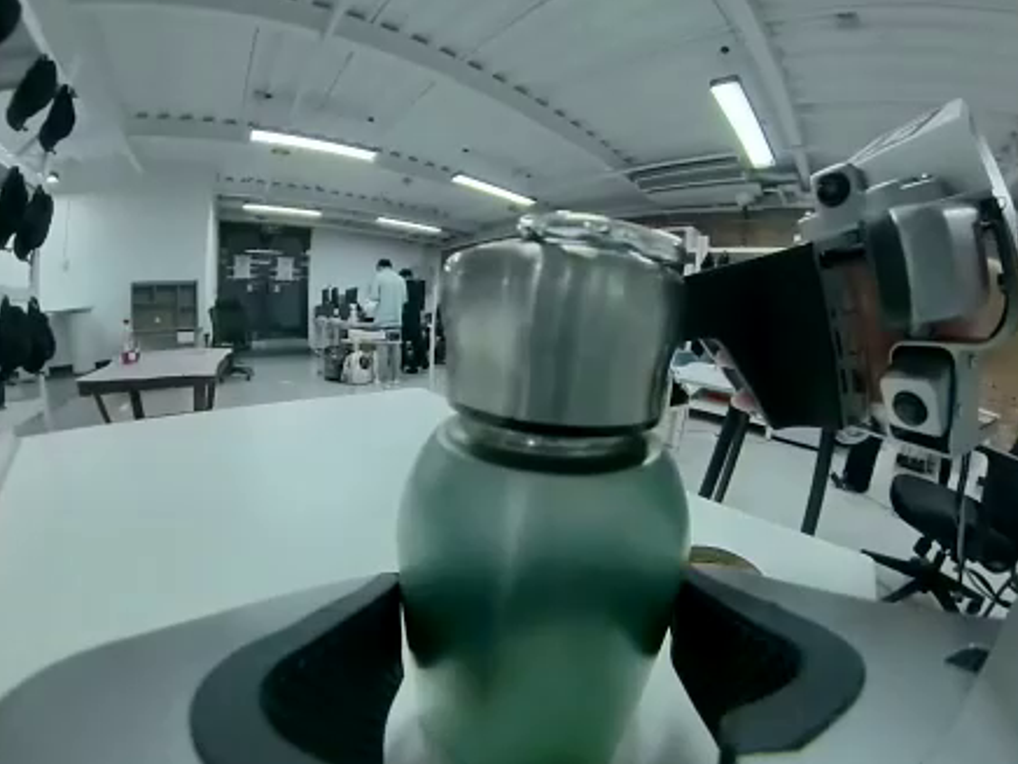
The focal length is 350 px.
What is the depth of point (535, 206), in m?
4.779
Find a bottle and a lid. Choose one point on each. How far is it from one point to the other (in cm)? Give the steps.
Bottle: at (542, 508), depth ≈ 7.2 cm
Lid: at (563, 316), depth ≈ 6.6 cm
Offset in the image plane ≈ 3.9 cm
Depth offset = 7.2 − 6.6 = 0.6 cm
Total distance = √(offset in the image plane² + depth offset²) = √(3.9² + 0.6²) = 3.9 cm
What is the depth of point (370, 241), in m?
5.068
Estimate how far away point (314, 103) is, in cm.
241.2
